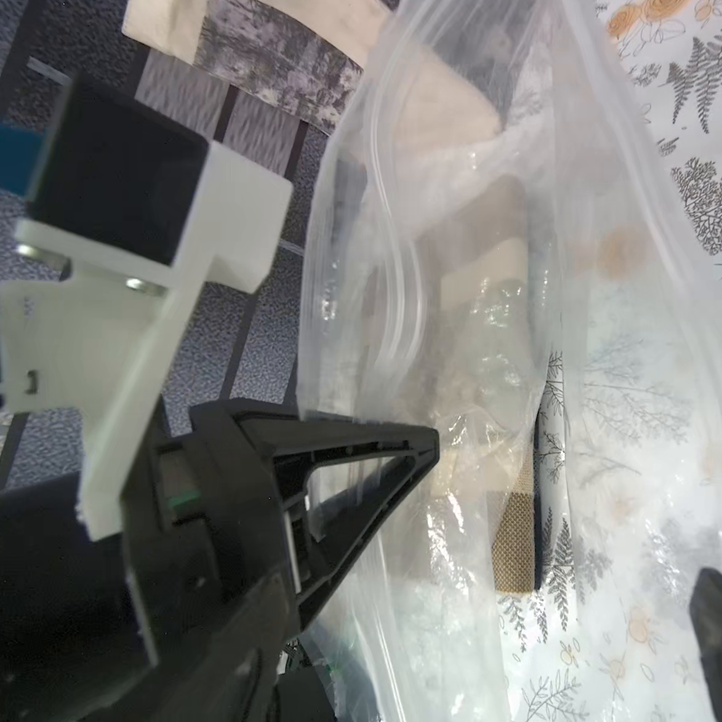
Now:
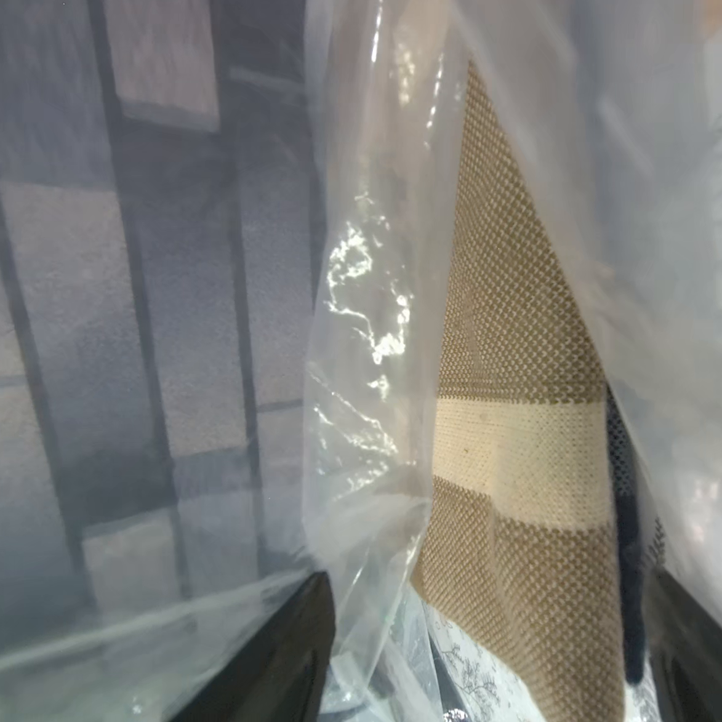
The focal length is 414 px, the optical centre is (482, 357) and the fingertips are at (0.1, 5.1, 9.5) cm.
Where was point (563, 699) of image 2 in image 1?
[510, 570]
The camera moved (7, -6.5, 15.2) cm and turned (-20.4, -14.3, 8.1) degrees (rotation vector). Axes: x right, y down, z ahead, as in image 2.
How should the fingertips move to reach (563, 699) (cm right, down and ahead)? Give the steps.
In image 1: (510, 570)
Lens distortion: small
With the camera's turn undone = (510, 570) rotated by (20.4, 14.3, -8.1) degrees = (628, 400)
Shift in y = 400 − 699 = -299 px
Pixels from centre = 400 − 357 = 43 px
Depth = (focal length × move down − pixels from centre × move ahead) / shift = (414 × (-6.5) − 43 × 15.2) / (-299) = (-2691 − 653.6) / (-299) = -3344.6 / (-299) = 11.2 cm
Right of the camera ≈ 2.2 cm
Down from the camera ≈ 8.7 cm
From the fingertips = (right, down, depth) − fingertips = (2.2, 8.7, 11.2) − (0.1, 5.1, 9.5) = (2.1, 3.6, 1.7) cm
If I closed now, would that point be between the fingertips? no
